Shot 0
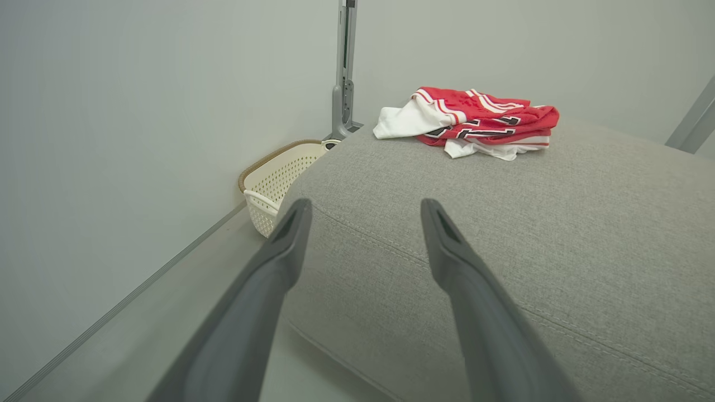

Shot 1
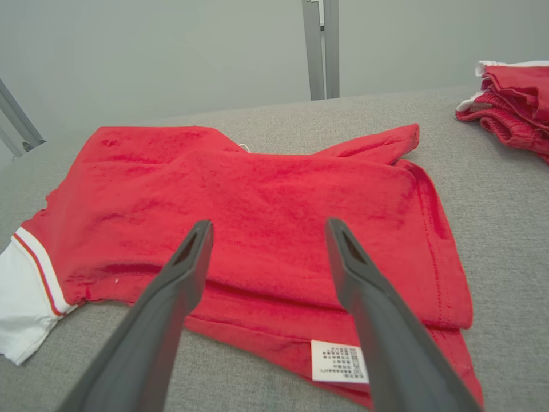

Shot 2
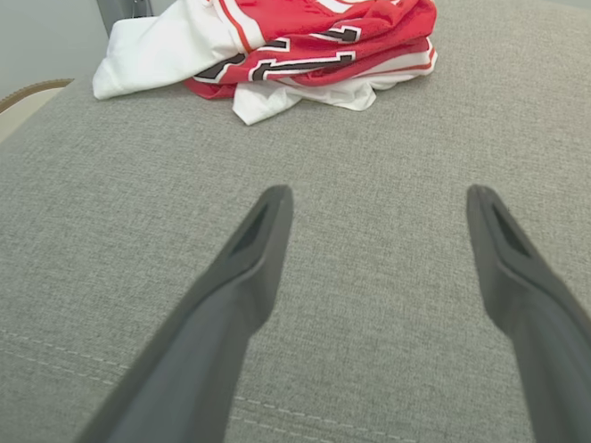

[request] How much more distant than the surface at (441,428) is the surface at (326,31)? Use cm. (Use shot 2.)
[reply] 6.5 centimeters
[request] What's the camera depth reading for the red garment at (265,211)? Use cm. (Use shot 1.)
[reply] 22.2 centimeters
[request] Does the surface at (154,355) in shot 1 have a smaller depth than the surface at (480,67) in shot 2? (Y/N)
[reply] Y
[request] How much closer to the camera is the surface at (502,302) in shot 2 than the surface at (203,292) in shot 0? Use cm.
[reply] 47.6 centimeters
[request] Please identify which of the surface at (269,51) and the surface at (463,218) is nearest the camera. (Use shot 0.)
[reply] the surface at (463,218)
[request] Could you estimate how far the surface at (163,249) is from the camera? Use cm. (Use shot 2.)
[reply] 22.6 centimeters
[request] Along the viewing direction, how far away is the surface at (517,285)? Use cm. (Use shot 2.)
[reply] 7.3 centimeters
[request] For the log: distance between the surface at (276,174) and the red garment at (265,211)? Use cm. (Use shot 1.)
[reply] 3.4 centimeters
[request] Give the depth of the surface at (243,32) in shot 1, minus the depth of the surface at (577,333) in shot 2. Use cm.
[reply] 60.8 centimeters
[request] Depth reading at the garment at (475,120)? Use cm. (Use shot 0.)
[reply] 33.6 centimeters
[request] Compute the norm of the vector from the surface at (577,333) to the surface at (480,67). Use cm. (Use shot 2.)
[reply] 29.2 centimeters
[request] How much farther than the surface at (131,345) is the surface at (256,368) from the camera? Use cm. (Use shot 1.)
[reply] 11.7 centimeters
